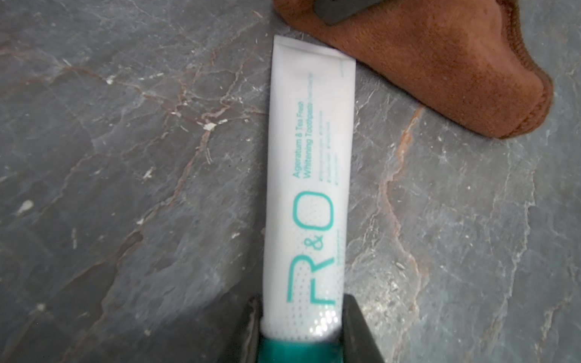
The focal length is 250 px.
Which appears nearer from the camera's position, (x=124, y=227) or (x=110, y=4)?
(x=124, y=227)

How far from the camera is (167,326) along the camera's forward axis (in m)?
0.09

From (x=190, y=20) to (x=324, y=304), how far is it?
0.15m

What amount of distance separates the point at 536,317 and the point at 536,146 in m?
0.10

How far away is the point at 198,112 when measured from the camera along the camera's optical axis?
12.1 cm

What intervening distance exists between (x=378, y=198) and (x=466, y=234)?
5.2cm

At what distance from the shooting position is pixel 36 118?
10.5cm

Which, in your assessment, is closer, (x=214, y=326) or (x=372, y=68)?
(x=214, y=326)

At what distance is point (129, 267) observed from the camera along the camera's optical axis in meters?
0.10

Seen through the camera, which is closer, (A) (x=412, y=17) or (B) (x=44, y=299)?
(B) (x=44, y=299)

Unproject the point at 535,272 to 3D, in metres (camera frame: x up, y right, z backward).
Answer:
(-0.046, 0.133, -0.135)

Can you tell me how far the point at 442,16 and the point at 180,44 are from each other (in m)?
0.14

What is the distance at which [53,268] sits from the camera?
0.302ft

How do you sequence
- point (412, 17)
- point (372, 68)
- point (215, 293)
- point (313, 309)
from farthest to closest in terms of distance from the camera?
point (372, 68) > point (412, 17) > point (215, 293) > point (313, 309)

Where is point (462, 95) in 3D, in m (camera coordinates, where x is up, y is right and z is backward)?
(0.047, 0.100, -0.143)

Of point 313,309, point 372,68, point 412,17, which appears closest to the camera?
point 313,309

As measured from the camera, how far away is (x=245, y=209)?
11.2cm

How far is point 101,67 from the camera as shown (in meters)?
0.12

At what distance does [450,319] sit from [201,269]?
0.11 meters

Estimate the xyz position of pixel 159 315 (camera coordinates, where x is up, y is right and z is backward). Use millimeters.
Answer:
(-45, -47, -94)

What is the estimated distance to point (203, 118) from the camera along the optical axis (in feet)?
0.40

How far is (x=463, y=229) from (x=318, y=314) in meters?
0.10

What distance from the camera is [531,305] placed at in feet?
0.42
